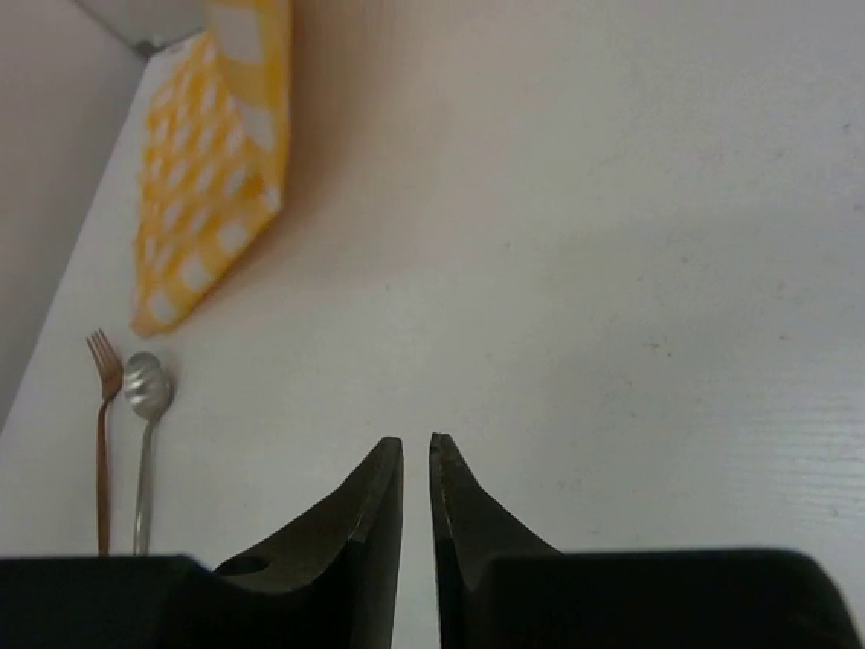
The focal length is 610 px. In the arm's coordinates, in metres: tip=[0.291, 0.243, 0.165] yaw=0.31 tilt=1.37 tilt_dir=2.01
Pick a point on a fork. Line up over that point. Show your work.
Fork: at (99, 429)
Going straight down, the gripper lands at: (600, 539)
Gap right in the picture ~ -0.396 m
Gap up in the picture ~ 0.126 m
Picture right, in the arm's axes = (cos(yaw), sin(yaw)) = (cos(0.31), sin(0.31)) = (0.952, 0.305)
Picture up, in the arm's axes = (-sin(yaw), cos(yaw)) = (-0.305, 0.952)
Move = gap right * picture right + gap up * picture up = -0.396 * (0.952, 0.305) + 0.126 * (-0.305, 0.952) = (-0.415, -0.001) m
New position = tip + move = (0.291, 0.243) + (-0.415, -0.001) = (-0.124, 0.242) m
Length of the move = sqrt((-0.415)**2 + (-0.001)**2) = 0.415 m
Lined up before the move (within 0.02 m)? 0.415 >= 0.02, so no
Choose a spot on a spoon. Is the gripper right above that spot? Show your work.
Spoon: at (144, 390)
Going straight down, the gripper lands at: (600, 539)
Gap right in the picture ~ -0.321 m
Gap up in the picture ~ 0.138 m
Picture right, in the arm's axes = (cos(yaw), sin(yaw)) = (cos(0.31), sin(0.31)) = (0.952, 0.305)
Picture up, in the arm's axes = (-sin(yaw), cos(yaw)) = (-0.305, 0.952)
Move = gap right * picture right + gap up * picture up = -0.321 * (0.952, 0.305) + 0.138 * (-0.305, 0.952) = (-0.348, 0.033) m
New position = tip + move = (0.291, 0.243) + (-0.348, 0.033) = (-0.057, 0.276) m
Length of the move = sqrt((-0.348)**2 + 0.033**2) = 0.350 m
Lined up (within 0.02 m)? 0.350 >= 0.02, so no
